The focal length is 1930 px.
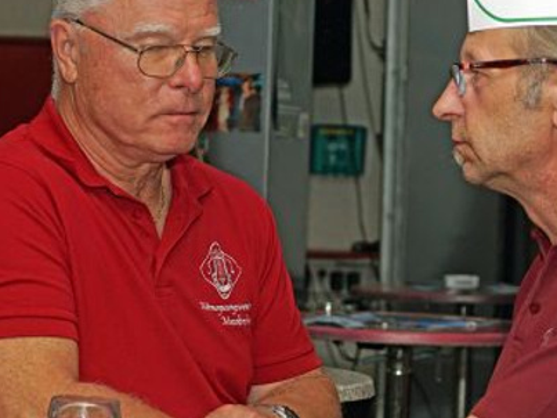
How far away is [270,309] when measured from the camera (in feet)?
9.68

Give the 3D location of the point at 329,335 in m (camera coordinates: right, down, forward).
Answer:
(0.16, 0.40, 6.16)

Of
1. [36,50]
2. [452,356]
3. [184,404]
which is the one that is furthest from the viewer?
[36,50]

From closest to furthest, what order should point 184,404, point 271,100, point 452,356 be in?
point 184,404, point 271,100, point 452,356

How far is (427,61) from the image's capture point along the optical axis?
31.5 ft

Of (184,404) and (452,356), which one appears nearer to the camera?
(184,404)

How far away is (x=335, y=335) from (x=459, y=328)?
47 cm

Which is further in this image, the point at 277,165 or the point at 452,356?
the point at 452,356

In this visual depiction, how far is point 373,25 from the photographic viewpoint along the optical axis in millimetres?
10876

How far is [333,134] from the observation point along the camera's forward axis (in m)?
10.8

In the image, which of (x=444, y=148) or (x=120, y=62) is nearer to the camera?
(x=120, y=62)

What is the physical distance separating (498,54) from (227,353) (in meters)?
0.62

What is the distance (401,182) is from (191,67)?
7023 millimetres

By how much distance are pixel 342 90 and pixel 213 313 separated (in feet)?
26.8

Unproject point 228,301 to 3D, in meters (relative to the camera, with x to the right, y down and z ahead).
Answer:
(-0.07, 0.13, 2.83)

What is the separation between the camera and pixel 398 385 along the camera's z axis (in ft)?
22.4

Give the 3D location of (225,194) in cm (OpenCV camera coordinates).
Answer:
(-8, -2, 298)

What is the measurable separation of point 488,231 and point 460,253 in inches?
9.9

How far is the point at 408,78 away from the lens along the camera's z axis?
967 centimetres

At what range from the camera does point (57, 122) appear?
2.84 metres

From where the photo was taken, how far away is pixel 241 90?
21.6ft

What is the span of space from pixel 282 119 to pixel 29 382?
447 centimetres

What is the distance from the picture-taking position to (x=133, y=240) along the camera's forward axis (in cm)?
275
